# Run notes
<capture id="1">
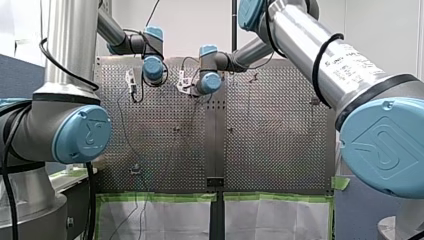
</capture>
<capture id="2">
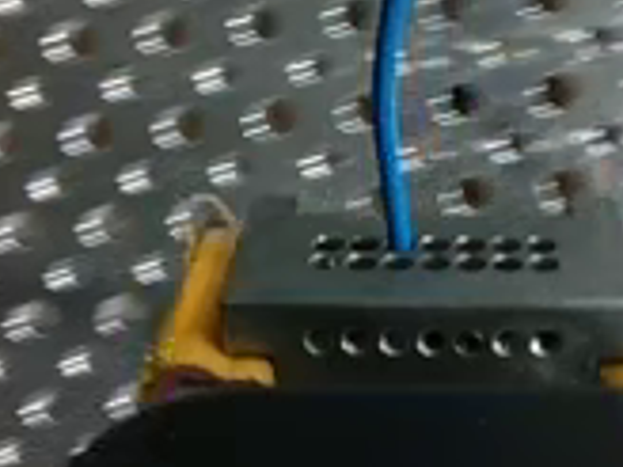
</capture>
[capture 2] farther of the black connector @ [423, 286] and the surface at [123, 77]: The surface at [123, 77].
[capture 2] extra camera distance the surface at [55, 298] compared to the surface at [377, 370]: 14.0cm.
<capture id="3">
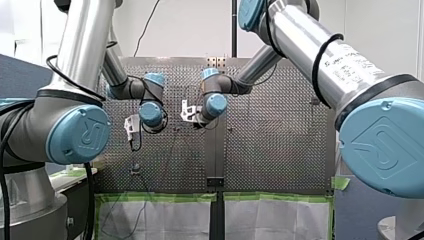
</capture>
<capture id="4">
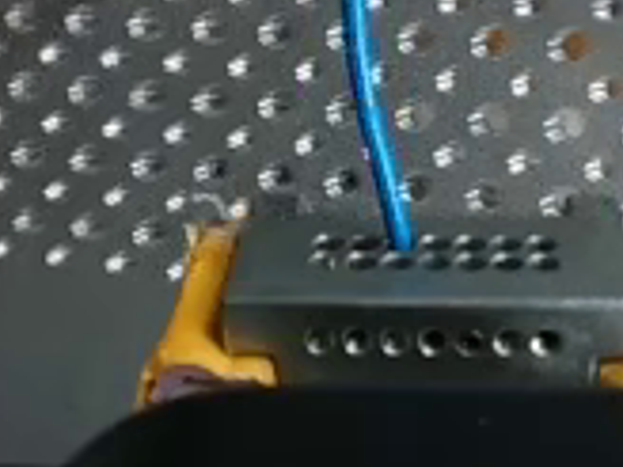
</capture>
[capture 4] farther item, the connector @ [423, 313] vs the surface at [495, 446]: The connector @ [423, 313].
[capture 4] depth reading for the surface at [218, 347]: 12.0cm.
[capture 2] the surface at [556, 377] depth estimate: 11.8cm.
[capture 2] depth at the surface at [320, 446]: 8.1cm.
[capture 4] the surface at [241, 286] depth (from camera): 11.9cm.
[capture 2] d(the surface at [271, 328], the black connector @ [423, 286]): 1.6cm.
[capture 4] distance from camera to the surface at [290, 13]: 30.7cm.
